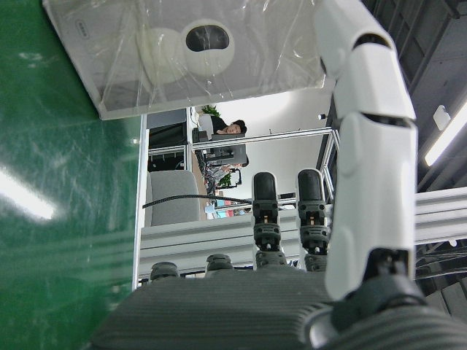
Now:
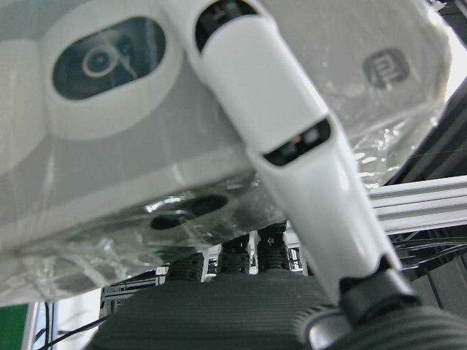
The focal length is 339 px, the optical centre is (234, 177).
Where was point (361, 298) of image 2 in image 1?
on the gripper
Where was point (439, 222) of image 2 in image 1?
out of view
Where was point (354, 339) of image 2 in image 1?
on the gripper
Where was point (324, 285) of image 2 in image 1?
on the gripper
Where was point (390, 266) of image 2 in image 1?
on the gripper
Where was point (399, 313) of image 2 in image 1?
on the gripper
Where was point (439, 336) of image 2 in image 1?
on the gripper
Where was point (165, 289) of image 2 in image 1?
on the gripper
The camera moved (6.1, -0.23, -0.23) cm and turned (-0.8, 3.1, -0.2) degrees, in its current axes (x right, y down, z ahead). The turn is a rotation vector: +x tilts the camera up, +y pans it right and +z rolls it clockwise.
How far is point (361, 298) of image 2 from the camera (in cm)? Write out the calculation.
Match in image 1: it moves with the camera, so can't triangulate
Depth by eye ≈ 7.2 cm
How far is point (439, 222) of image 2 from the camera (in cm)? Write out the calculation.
Match in image 1: out of view, so can't triangulate
Depth by eye ≈ 44.1 cm
